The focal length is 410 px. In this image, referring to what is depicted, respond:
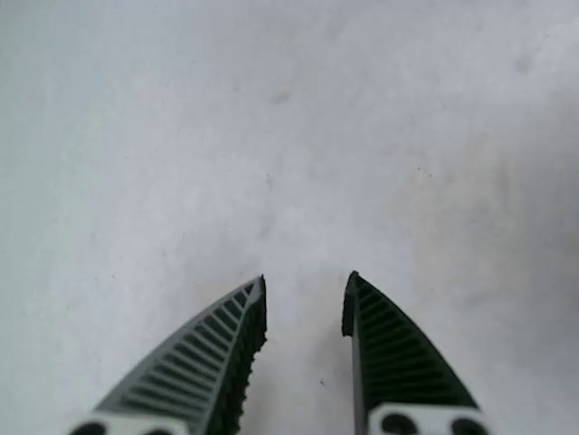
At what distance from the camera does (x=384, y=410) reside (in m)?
0.07

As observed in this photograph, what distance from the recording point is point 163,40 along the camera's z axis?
0.23 m

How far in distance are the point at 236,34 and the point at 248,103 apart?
0.04 meters

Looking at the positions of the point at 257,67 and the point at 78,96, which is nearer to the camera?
the point at 257,67

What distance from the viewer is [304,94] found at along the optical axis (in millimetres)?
172

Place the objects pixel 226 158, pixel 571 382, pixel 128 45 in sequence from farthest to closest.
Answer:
pixel 128 45 > pixel 226 158 > pixel 571 382

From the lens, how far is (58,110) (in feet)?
0.85

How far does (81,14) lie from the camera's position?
276 mm

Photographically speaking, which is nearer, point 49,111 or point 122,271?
point 122,271

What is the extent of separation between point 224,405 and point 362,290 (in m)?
0.05

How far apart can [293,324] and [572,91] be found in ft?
0.38

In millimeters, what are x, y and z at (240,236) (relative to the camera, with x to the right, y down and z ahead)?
(-20, 8, 168)

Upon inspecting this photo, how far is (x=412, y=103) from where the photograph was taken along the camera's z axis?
14.8cm

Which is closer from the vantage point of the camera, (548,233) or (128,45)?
(548,233)

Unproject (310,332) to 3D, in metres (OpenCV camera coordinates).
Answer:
(0.007, 0.040, 0.143)

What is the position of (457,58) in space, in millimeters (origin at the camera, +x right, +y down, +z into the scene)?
(59, -56, 144)

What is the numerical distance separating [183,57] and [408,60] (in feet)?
0.39

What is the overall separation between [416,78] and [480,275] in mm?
74

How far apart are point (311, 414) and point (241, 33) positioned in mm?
170

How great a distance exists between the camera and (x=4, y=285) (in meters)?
0.24

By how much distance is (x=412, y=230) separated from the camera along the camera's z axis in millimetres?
136

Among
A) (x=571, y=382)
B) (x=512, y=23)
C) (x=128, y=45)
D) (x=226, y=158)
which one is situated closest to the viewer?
(x=571, y=382)

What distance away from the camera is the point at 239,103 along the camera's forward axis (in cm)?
18.8
